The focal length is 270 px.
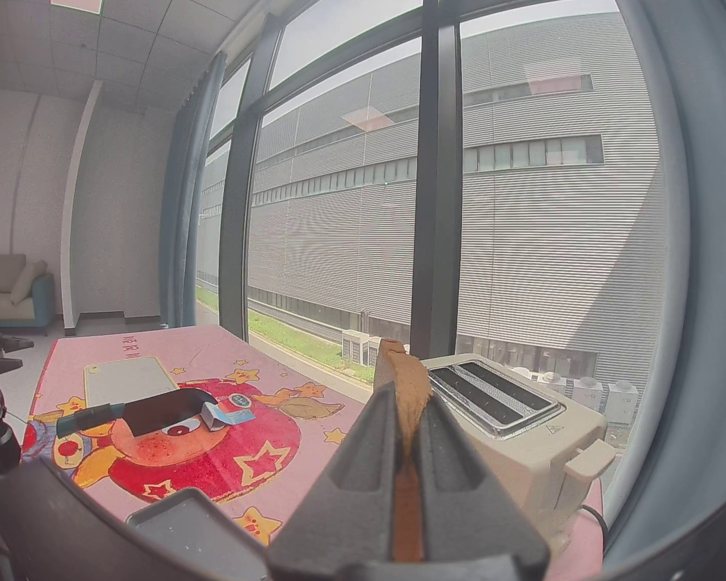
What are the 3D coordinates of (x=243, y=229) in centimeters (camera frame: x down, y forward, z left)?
(-36.4, 161.5, 76.7)

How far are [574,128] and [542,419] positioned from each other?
2.205 feet

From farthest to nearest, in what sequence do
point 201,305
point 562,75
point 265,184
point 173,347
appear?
1. point 201,305
2. point 265,184
3. point 173,347
4. point 562,75

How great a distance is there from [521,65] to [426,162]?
42.7 centimetres

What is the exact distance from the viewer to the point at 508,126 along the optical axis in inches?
21.81

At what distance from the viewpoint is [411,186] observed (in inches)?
31.04

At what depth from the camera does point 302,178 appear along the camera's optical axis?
46.74 inches

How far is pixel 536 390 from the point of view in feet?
0.76

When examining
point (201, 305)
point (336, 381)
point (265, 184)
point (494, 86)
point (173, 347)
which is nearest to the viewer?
point (494, 86)

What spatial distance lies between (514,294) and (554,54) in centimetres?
69.9

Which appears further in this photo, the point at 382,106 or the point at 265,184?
the point at 265,184

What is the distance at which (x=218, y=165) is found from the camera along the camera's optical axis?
1.90 m

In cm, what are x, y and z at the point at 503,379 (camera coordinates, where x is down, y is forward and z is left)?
(10.4, 26.4, -15.1)

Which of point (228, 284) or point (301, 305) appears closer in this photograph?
point (301, 305)

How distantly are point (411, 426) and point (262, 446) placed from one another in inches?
15.54

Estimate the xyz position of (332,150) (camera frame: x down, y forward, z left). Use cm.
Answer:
(-58.5, 103.6, 14.7)

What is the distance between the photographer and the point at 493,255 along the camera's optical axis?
63.3cm

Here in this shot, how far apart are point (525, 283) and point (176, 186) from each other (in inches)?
103.13

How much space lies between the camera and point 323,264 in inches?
43.89

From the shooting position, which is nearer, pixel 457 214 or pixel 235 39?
pixel 457 214

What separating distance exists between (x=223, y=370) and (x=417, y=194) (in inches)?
26.15

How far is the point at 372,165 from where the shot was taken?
891mm

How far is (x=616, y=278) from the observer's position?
433 millimetres
